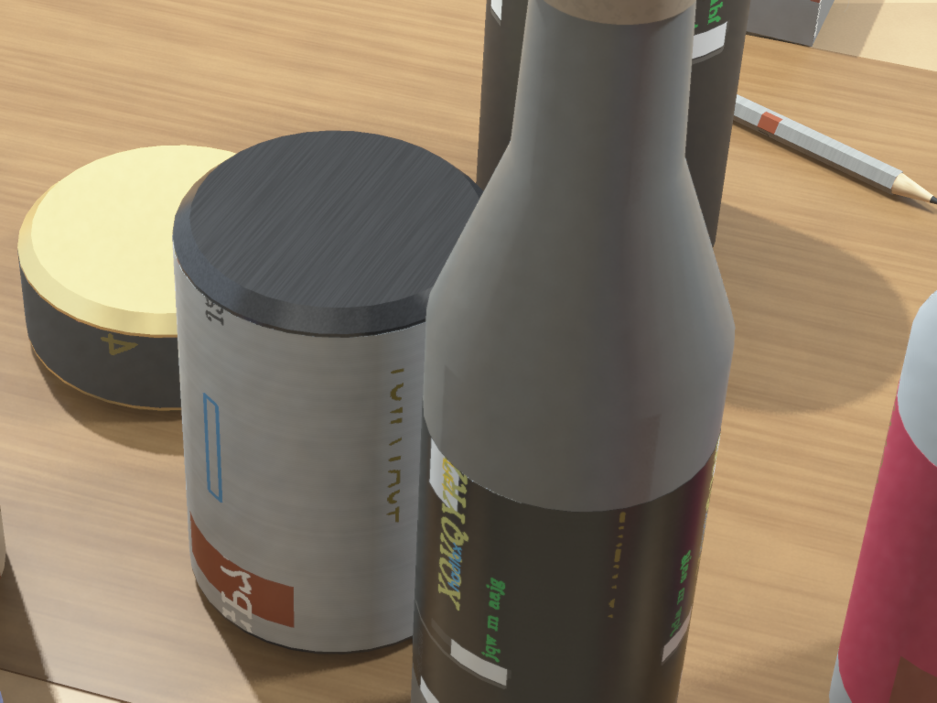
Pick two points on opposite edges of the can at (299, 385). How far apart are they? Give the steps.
True size ≈ 12.5 cm
Endpoints: (259, 638), (340, 131)
Size in pixels = √((340 - 259)² + (638 - 131)²) = 513 px
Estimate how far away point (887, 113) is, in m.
0.733
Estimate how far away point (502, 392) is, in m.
0.407
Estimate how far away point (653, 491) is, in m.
0.421
